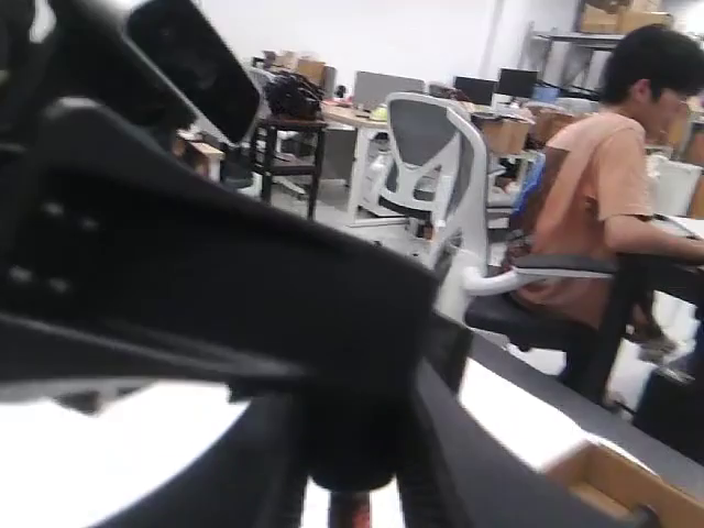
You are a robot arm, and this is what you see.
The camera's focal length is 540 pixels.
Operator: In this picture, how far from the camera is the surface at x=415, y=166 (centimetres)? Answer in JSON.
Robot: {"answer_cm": 273.3}
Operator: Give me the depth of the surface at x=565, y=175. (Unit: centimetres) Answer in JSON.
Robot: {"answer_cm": 148.9}
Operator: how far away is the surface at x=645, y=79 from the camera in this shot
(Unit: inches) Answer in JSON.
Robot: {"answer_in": 60.3}
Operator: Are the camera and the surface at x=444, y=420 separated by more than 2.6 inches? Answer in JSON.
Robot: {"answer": true}
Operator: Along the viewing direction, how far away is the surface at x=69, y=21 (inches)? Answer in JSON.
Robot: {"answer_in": 6.3}
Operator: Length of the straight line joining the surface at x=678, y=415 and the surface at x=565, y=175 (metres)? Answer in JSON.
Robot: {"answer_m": 0.723}
